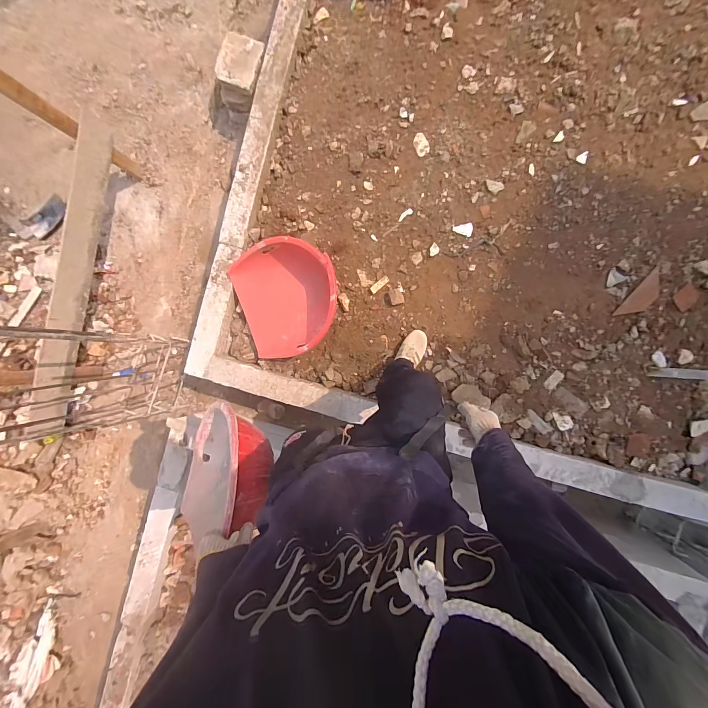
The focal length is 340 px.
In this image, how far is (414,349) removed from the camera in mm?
1307

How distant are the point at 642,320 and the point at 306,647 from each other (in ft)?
5.272

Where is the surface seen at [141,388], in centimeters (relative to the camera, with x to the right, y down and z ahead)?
(-112.8, 18.2, 180.3)

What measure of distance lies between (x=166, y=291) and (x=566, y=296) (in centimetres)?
190.2

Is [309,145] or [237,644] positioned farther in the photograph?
[309,145]

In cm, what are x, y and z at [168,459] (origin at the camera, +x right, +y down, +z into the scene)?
(-78.1, 44.7, 142.9)

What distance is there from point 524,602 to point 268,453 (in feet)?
2.351

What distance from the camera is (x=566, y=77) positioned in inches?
51.36

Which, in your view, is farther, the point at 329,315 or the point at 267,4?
the point at 267,4

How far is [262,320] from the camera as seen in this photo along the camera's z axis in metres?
1.403

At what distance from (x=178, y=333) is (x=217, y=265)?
674 millimetres

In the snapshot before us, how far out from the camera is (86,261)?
152.8 cm

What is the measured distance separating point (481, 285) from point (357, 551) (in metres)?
1.247

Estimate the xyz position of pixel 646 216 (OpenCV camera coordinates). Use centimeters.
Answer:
(110.5, -52.1, 128.1)

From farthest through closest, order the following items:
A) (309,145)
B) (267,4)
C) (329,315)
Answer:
(267,4), (309,145), (329,315)

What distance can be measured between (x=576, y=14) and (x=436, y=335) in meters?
1.349

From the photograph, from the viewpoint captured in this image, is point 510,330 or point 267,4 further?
point 267,4

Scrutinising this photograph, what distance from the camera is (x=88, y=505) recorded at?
2010mm

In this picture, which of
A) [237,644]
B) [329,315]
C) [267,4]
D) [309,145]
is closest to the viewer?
[237,644]

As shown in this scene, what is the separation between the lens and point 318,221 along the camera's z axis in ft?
4.500

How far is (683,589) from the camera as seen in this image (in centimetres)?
140.6

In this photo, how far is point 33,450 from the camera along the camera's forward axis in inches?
68.99

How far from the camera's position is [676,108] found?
4.204 ft
